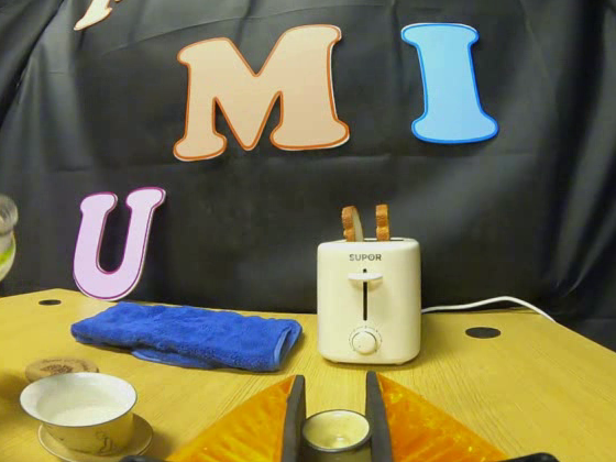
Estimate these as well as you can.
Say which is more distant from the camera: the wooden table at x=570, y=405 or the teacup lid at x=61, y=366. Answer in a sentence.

The more distant is the teacup lid.

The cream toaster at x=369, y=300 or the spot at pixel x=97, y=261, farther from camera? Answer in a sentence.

That's the spot at pixel x=97, y=261.

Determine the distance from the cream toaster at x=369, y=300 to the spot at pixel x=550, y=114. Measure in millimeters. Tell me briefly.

Approximately 516 mm.

